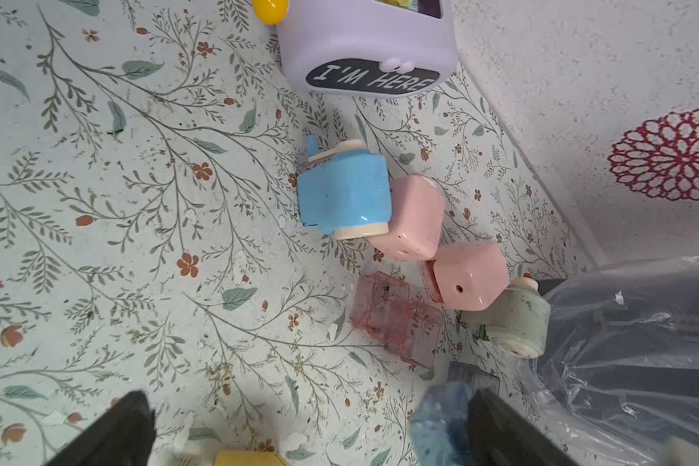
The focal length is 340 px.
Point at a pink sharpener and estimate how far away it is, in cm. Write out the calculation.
Pixel: (467, 273)
Edge pixels: (425, 285), (506, 267)
Span in the image = sqrt((506 - 425)**2 + (285 - 267)**2) = 83 px
Actual span ~ 9.1 cm
Depth = focal length * actual span / span in the image = 340 * 9.1 / 83 = 37.3 cm
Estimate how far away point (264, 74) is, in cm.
32.4
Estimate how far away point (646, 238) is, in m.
0.607
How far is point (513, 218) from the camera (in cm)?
50.1
